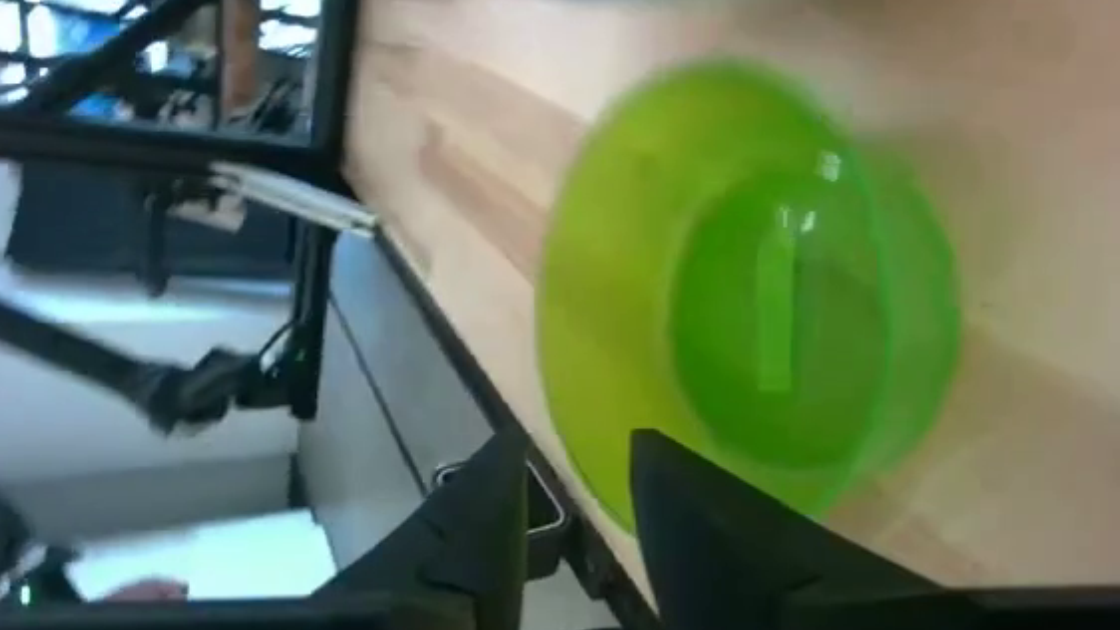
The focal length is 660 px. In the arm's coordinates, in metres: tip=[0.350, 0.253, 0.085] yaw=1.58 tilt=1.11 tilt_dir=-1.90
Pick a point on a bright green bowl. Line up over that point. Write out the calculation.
Bright green bowl: pixel (748, 306)
Spot straight below the gripper: (896, 418)
Gap right in the picture ≈ -0.049 m
Gap up in the picture ≈ 0.025 m
Picture right, in the arm's axes = (cos(yaw), sin(yaw)) = (cos(1.58), sin(1.58)) = (-0.009, 1.000)
Picture up, in the arm's axes = (-sin(yaw), cos(yaw)) = (-1.000, -0.009)
Move = gap right × picture right + gap up × picture up = -0.049 × (-0.009, 1.000) + 0.025 × (-1.000, -0.009) = (-0.025, -0.049) m
Target = tip + move = (0.350, 0.253) + (-0.025, -0.049) = (0.325, 0.204) m
Length of the move = √((-0.025)² + (-0.049)²) = 0.055 m
Lined up to begin with (within 0.02 m)? 0.055 ≥ 0.02, so no
